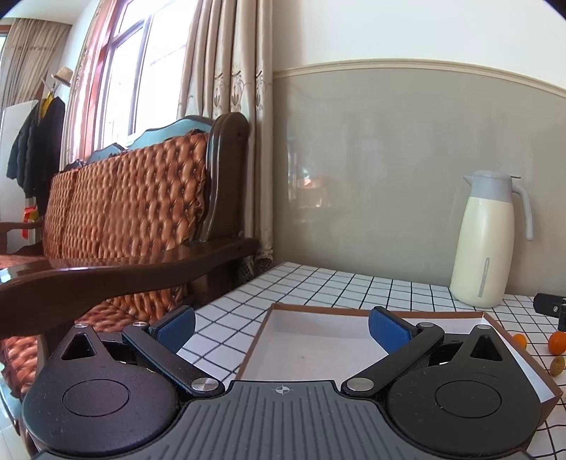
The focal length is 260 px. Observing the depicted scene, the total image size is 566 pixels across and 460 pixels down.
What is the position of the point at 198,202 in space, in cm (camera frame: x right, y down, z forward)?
(-20.2, -10.2, 61.6)

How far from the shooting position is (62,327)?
0.260 metres

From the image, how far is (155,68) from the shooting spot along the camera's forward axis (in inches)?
43.26

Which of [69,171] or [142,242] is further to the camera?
[69,171]

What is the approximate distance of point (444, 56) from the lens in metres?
0.468

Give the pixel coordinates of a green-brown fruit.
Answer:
[558,365]

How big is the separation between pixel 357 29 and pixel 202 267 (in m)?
0.773

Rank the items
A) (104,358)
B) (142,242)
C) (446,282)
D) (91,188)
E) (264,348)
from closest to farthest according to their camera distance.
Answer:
(104,358)
(264,348)
(446,282)
(142,242)
(91,188)

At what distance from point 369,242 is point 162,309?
56.4 cm

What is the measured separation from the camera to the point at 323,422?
0.048 metres

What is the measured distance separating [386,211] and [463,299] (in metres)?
0.289

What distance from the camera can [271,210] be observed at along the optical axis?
0.737 metres

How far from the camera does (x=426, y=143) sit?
543mm

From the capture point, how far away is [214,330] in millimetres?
365

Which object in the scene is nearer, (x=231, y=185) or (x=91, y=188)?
(x=231, y=185)

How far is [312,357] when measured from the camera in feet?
1.011

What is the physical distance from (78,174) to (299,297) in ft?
4.312

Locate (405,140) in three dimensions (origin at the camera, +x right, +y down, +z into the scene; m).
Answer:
(0.305, -0.255, 0.567)

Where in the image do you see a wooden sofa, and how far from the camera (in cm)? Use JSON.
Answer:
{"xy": [124, 219], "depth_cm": 74.1}
